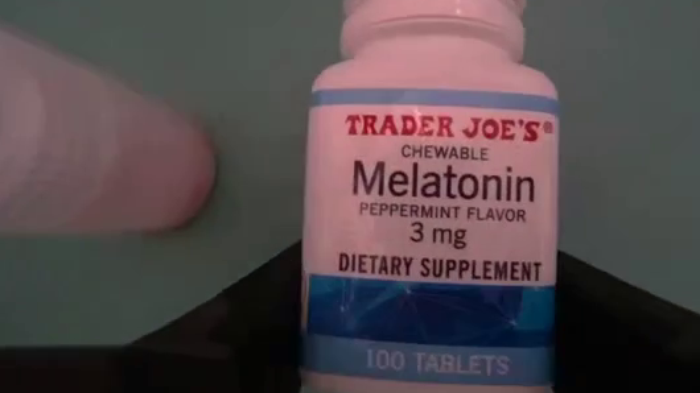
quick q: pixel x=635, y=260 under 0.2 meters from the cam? yes
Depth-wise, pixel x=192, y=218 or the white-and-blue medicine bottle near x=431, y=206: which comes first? the white-and-blue medicine bottle near x=431, y=206
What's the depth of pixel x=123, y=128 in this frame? 0.083 meters
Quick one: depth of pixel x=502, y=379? 0.070 meters
